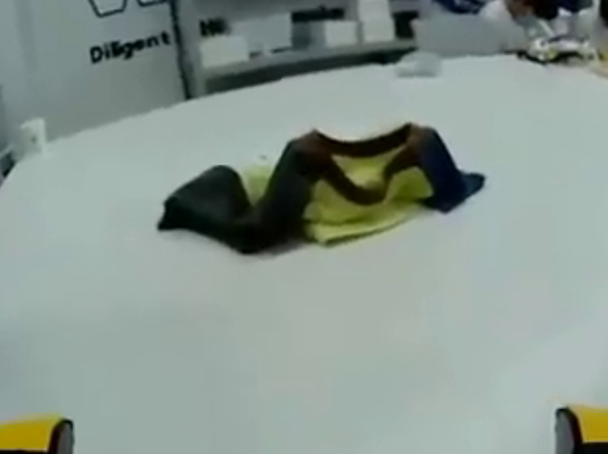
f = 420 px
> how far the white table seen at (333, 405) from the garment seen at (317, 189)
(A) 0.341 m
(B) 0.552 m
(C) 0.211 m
C
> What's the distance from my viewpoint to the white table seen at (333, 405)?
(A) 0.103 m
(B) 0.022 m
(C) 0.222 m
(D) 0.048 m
C
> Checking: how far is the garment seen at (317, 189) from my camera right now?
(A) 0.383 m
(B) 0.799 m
A
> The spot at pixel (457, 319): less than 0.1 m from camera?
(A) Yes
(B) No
B
